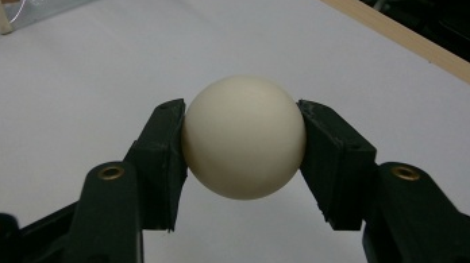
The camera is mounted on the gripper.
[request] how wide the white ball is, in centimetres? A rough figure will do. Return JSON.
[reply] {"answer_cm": 3}
